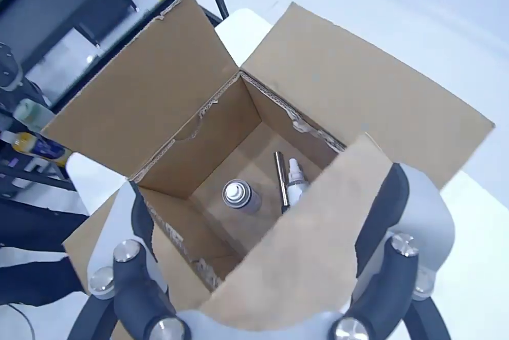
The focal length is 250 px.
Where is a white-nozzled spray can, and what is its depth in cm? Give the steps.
Pixel: (238, 194)
Edges: (237, 208), (247, 182)
Size in pixels = sqrt((247 - 237)^2 + (208 - 182)^2) = 28 px
True size: about 4.7 cm
Depth = focal length * true size / size in pixels = 250 * 4.7 / 28 = 42.0 cm
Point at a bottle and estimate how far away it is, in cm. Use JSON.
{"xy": [23, 143], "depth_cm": 61.6}
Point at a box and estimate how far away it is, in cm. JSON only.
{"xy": [172, 115], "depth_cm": 34.0}
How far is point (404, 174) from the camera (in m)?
0.090
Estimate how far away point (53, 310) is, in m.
1.148
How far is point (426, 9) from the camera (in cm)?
122.5
